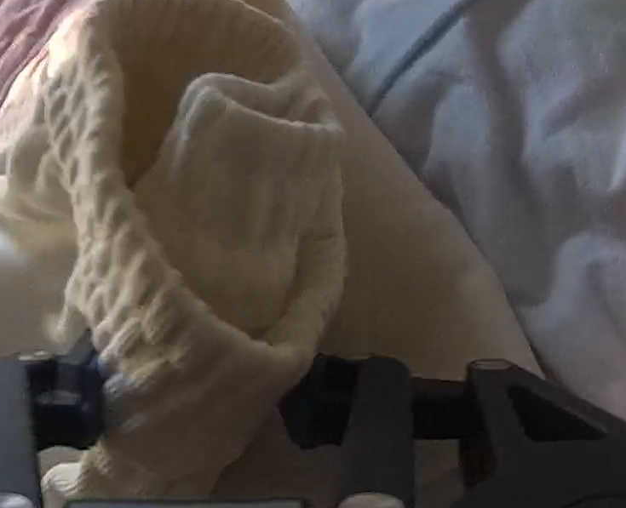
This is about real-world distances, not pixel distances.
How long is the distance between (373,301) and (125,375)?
72 mm

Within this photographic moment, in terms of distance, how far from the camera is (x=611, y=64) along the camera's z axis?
193 mm

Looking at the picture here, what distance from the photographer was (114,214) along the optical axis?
0.11 meters

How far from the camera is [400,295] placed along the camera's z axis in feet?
0.52

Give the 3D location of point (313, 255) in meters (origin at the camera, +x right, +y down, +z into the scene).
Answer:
(0.000, 0.000, 0.121)

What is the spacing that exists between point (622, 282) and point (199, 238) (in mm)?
120

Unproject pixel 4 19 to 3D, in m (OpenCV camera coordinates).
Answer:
(-0.317, -0.244, 0.571)

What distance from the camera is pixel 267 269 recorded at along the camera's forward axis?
11.5 centimetres

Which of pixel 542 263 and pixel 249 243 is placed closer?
pixel 249 243

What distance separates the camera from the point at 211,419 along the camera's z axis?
10.6cm

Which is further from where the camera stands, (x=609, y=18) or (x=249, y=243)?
(x=609, y=18)

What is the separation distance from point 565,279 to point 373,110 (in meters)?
0.11

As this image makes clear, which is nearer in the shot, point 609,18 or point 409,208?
point 409,208

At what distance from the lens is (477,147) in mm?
208

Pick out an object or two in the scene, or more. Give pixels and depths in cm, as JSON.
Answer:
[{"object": "elastic waistband", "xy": [169, 196], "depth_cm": 11.2}]

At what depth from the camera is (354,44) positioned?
0.27 metres

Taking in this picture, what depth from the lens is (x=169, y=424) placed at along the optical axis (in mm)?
104

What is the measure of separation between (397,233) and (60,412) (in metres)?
0.10
